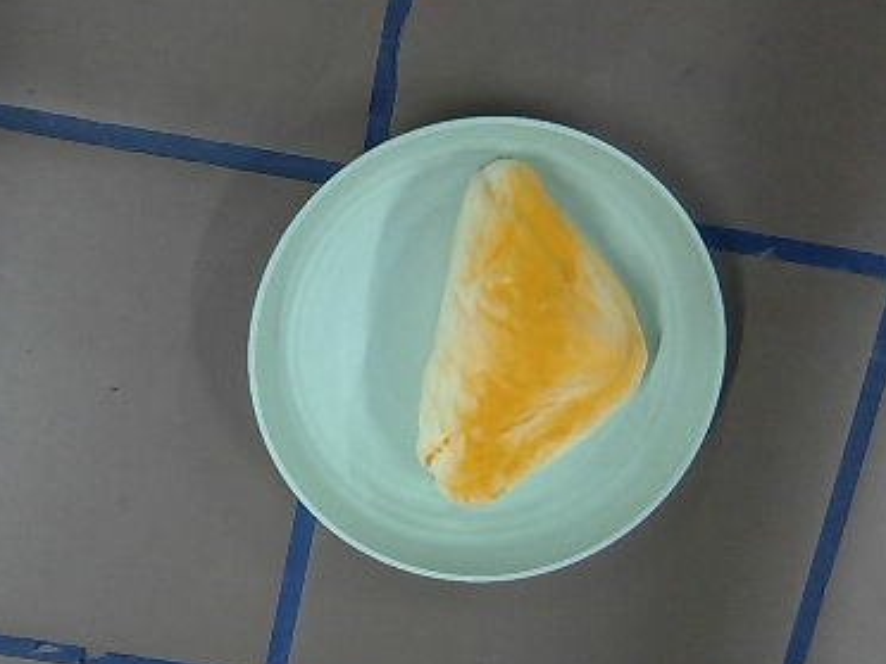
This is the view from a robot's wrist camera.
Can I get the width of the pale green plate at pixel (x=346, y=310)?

0.200 m

